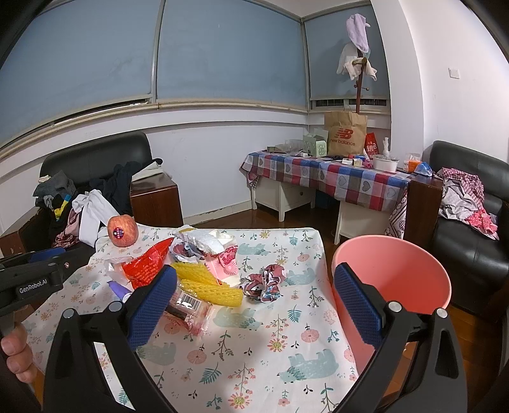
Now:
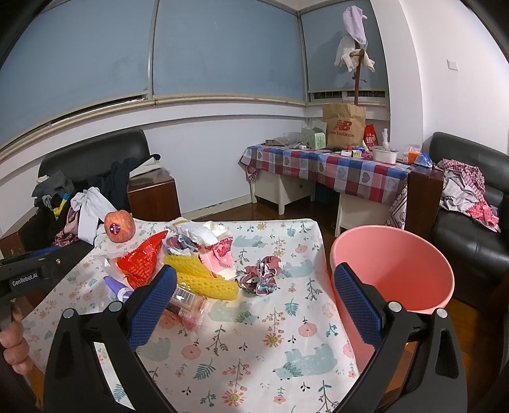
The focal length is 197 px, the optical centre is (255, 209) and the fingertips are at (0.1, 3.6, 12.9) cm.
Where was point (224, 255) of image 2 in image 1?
[229, 262]
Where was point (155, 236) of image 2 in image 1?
[161, 242]
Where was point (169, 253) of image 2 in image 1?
[176, 261]
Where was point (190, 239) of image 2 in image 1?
[197, 247]
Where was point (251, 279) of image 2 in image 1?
[255, 287]
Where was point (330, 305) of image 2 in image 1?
[331, 312]
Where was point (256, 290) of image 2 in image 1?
[260, 297]
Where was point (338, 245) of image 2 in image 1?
[339, 254]
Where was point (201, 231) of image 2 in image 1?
[208, 239]
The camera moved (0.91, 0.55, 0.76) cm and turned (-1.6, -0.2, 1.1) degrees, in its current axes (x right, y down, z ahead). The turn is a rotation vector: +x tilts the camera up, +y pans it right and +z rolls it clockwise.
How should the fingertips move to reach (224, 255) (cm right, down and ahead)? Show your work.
In image 1: (229, 262)
Lens distortion: small
Without the rotation = (229, 262) rotated by (1.6, 0.2, -1.1) degrees = (231, 257)
Parallax in x = 231 - 224 = 7 px, too small to triangulate
Depth by eye ≈ 28.9 cm
Right of the camera ≈ -4.7 cm
Down from the camera ≈ 6.9 cm
From the fingertips = (right, down, depth) - fingertips = (-4.7, 6.9, 28.9) - (0.1, 3.6, 12.9) = (-4.8, 3.3, 16.0) cm
Between the fingers? no
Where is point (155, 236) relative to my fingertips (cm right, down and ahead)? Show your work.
In image 1: (161, 242)
Lens distortion: too large to triangulate
Depth by eye ≈ 26.5 cm
Right of the camera ≈ -15.0 cm
Down from the camera ≈ 4.0 cm
From the fingertips = (right, down, depth) - fingertips = (-15.0, 4.0, 26.5) - (0.1, 3.6, 12.9) = (-15.1, 0.4, 13.6) cm
Between the fingers? no
